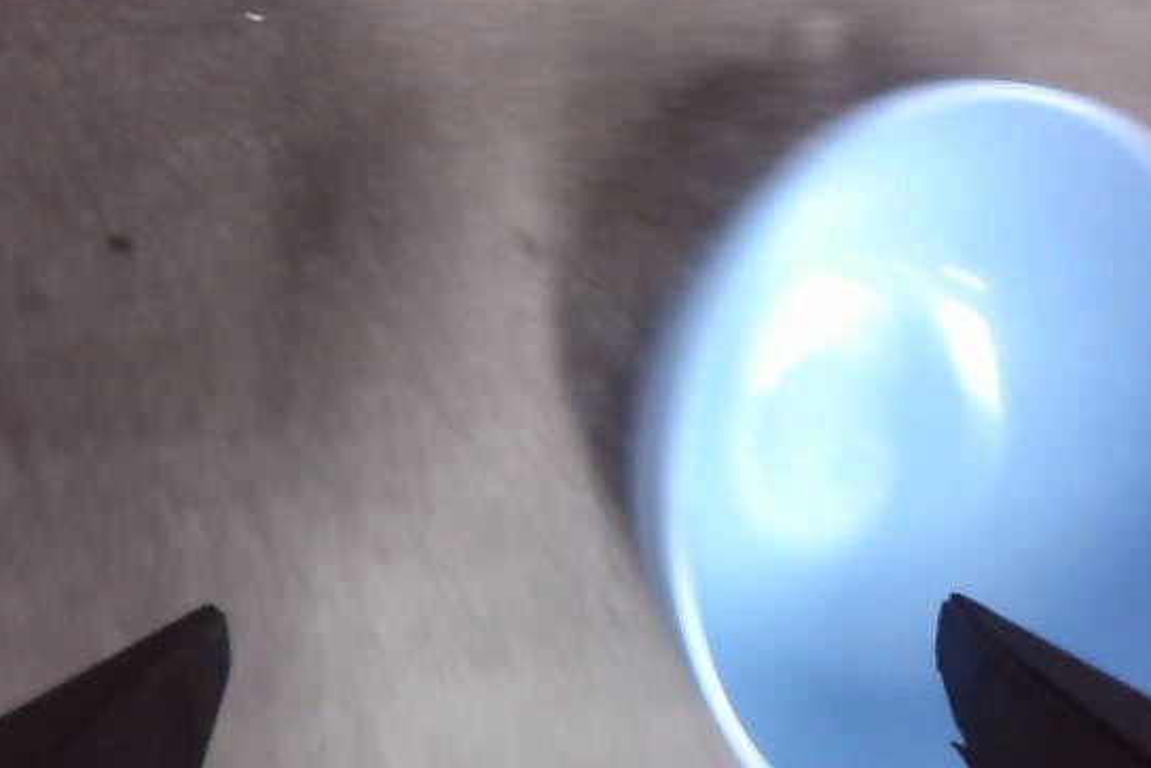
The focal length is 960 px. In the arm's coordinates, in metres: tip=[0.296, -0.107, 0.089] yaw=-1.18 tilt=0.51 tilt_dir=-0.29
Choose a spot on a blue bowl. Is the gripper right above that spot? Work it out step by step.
Blue bowl: at (948, 364)
Going straight down, the gripper lands at: (473, 557)
Offset right in the image ≈ 0.106 m
Offset up in the image ≈ 0.040 m
Image right, in the arm's axes = (cos(yaw), sin(yaw)) = (cos(-1.18), sin(-1.18)) = (0.381, -0.925)
Image up, in the arm's axes = (-sin(yaw), cos(yaw)) = (0.925, 0.381)
Move = offset right · image right + offset up · image up = 0.106 · (0.381, -0.925) + 0.040 · (0.925, 0.381) = (0.077, -0.083) m
Target = tip + move = (0.296, -0.107) + (0.077, -0.083) = (0.373, -0.190) m
Distance to move = √(0.077² + (-0.083)²) = 0.113 m
Lined up (within 0.02 m)? 0.113 ≥ 0.02, so no
